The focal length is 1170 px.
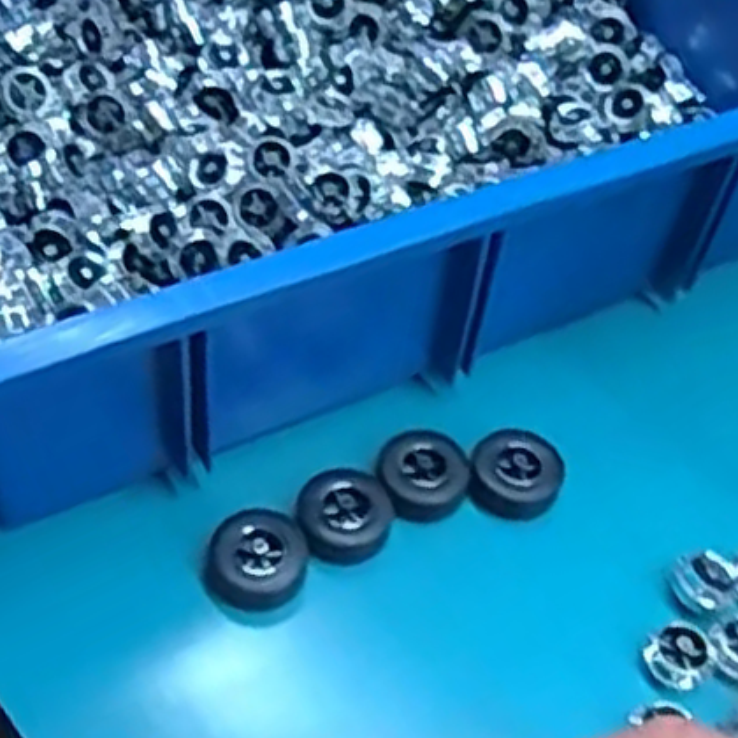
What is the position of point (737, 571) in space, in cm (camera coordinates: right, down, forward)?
(14.6, 8.0, 46.7)

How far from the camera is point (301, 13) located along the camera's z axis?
622 millimetres

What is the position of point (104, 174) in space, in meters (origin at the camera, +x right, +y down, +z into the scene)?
(-0.125, -0.092, 0.550)

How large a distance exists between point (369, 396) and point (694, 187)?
16.9cm

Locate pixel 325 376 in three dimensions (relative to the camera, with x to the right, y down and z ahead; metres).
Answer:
(-0.019, 0.003, 0.510)

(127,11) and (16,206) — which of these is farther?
(127,11)

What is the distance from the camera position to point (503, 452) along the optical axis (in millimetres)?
497

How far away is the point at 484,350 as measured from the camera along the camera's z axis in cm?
53.8

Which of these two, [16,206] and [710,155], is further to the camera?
[16,206]

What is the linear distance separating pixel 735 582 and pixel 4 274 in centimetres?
32.7

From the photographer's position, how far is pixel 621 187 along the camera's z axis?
18.85 inches

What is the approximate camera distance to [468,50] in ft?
2.05

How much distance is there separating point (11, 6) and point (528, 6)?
0.910 feet

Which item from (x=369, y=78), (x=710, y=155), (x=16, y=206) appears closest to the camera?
(x=710, y=155)

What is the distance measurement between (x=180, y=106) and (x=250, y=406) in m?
0.17

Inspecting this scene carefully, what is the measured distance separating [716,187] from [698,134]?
37mm

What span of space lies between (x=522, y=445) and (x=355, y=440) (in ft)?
0.25

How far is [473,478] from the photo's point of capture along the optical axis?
0.48 metres

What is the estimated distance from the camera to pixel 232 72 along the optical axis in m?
0.61

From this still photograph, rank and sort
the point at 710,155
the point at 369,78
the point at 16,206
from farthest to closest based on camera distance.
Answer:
the point at 369,78
the point at 16,206
the point at 710,155

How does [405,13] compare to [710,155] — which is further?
[405,13]

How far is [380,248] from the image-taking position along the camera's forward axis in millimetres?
428

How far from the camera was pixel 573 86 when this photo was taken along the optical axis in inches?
24.66
